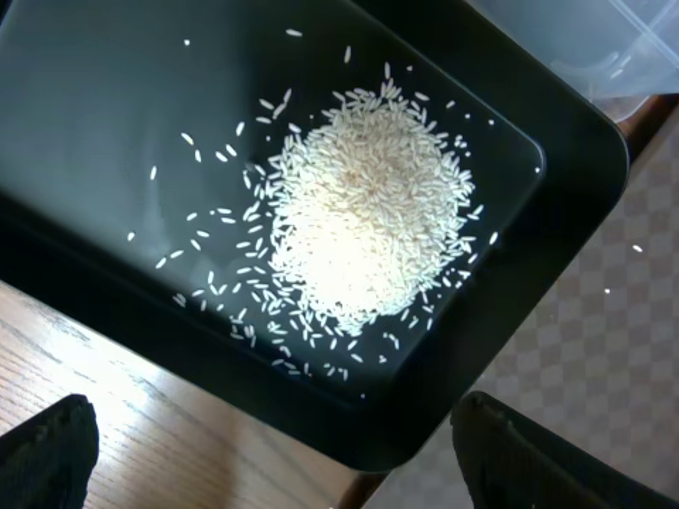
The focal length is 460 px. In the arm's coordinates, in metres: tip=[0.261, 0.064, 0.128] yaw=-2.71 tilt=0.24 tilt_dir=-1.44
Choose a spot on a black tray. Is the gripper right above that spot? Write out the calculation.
Black tray: pixel (3, 167)
Where the gripper would land: (250, 262)
Error right in the image: about -0.113 m
Error up in the image: about 0.044 m
Image right, in the arm's axes = (cos(yaw), sin(yaw)) = (cos(-2.71), sin(-2.71)) = (-0.908, -0.418)
Image up, in the arm's axes = (-sin(yaw), cos(yaw)) = (0.418, -0.908)
Move = error right * image right + error up * image up = -0.113 * (-0.908, -0.418) + 0.044 * (0.418, -0.908) = (0.121, 0.007) m
Goal = tip + move = (0.261, 0.064) + (0.121, 0.007) = (0.382, 0.071) m
Length of the move = sqrt(0.121^2 + 0.007^2) = 0.121 m
Lined up (within 0.02 m)? 0.121 >= 0.02, so no
